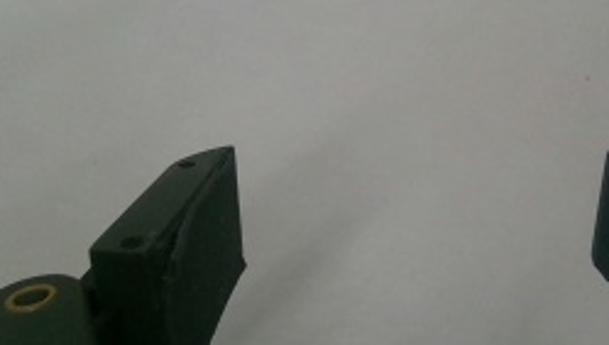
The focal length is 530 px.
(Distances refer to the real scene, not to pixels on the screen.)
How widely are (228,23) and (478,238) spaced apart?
11.3cm

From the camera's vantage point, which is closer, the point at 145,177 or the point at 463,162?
the point at 145,177

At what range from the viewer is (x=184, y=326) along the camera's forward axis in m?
0.077

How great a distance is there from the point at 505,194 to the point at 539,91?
52 mm

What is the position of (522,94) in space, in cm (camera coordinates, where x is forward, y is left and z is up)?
(20.4, -8.7, 3.1)

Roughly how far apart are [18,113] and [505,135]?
0.526 feet

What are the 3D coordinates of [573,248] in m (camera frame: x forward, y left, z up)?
(0.180, -0.096, -0.027)

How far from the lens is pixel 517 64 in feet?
0.688

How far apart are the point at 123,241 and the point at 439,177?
5.06 inches

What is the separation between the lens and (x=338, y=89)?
187mm

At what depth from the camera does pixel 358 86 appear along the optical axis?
0.189 meters

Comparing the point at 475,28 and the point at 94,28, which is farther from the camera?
the point at 475,28

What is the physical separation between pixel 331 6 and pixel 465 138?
7.1 cm

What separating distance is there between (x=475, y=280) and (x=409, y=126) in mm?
58

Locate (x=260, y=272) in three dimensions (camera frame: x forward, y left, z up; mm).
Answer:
(156, 12, -29)

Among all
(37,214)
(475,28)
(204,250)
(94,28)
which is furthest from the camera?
(475,28)

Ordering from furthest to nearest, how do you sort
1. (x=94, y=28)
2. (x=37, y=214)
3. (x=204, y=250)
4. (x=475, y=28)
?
(x=475, y=28) → (x=94, y=28) → (x=37, y=214) → (x=204, y=250)

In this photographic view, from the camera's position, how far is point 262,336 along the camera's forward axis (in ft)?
0.488

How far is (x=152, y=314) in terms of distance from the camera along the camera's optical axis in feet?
0.235

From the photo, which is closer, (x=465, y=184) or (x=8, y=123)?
(x=8, y=123)

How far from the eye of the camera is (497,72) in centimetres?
20.6

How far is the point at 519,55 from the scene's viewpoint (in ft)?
0.696

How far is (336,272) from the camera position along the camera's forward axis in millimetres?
160
